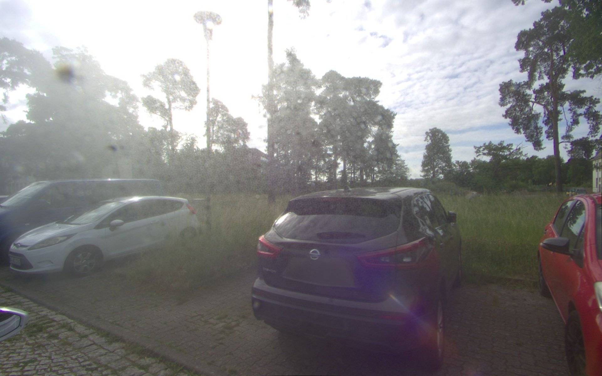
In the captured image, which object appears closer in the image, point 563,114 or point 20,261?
point 20,261

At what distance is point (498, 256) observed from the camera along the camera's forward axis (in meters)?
5.86

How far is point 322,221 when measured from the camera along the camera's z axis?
3.46 metres

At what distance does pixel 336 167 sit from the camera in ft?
164

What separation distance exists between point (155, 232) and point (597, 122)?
1689 inches

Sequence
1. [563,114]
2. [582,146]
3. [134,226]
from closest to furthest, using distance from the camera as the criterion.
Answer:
1. [134,226]
2. [582,146]
3. [563,114]

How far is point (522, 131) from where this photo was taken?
38175 mm

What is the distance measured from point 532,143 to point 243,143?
51.2 metres

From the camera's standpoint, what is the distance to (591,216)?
117 inches

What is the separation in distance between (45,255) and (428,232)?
6.55 meters

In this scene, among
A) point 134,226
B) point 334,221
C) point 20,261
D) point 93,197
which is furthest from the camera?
point 93,197

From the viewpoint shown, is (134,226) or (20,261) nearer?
(20,261)

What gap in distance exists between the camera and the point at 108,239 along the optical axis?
21.0ft

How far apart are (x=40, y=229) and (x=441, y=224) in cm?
735

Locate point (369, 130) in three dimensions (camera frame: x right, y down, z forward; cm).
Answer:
(1161, -1037, 5219)

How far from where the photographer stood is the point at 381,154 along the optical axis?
152ft

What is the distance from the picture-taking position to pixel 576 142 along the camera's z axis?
32.7 m

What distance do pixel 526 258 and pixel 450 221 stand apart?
2.45 m

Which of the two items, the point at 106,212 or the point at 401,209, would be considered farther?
the point at 106,212

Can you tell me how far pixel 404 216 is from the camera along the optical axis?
8.55 feet

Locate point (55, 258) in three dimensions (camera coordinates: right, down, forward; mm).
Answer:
(-4534, 1145, 5663)

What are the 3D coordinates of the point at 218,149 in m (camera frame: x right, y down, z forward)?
(-18.95, -9.57, 69.89)

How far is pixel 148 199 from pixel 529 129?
44.8 metres
